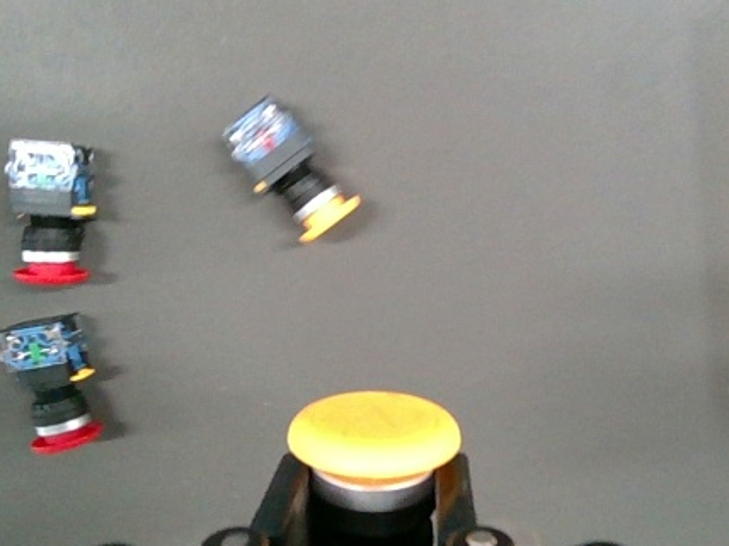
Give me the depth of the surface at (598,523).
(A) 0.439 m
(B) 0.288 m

(A) 0.439 m

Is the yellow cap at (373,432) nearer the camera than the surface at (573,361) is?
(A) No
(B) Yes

(B) Yes

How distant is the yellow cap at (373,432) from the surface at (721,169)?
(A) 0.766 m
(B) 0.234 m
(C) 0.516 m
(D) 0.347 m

(D) 0.347 m

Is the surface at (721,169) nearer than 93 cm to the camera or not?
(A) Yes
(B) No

(A) Yes

